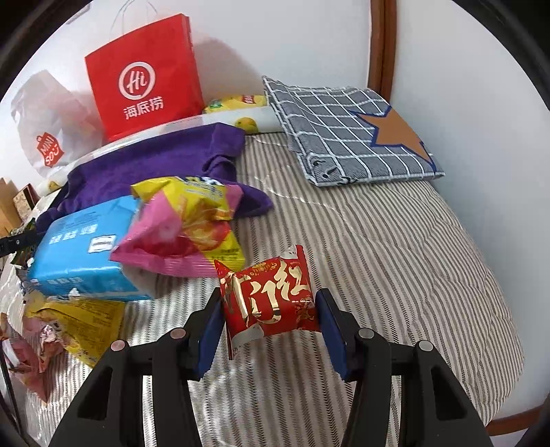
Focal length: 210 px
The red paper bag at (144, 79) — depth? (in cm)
26.2 cm
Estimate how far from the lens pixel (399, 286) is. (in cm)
15.9 cm
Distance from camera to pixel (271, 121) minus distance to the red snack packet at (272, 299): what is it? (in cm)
23.8 cm
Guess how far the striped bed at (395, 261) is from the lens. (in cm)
17.7 cm
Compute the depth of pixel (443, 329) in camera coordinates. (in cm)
12.7 cm
